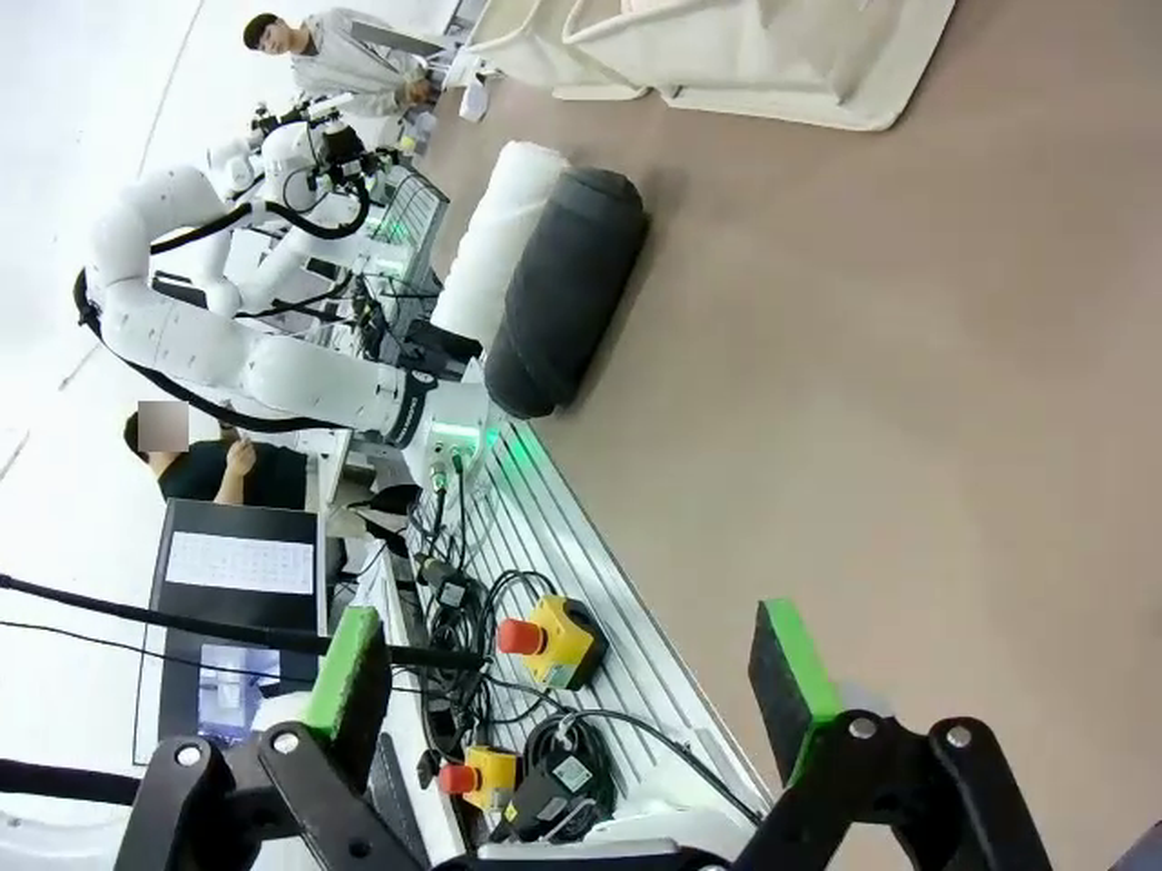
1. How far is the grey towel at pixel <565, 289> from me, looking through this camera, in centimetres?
about 49.4 centimetres
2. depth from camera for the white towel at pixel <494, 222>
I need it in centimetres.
about 63.2 centimetres
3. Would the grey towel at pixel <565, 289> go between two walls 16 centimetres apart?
yes
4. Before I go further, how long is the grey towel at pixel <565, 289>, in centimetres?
about 21.0 centimetres
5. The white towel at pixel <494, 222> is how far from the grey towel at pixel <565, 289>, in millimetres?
about 188 millimetres
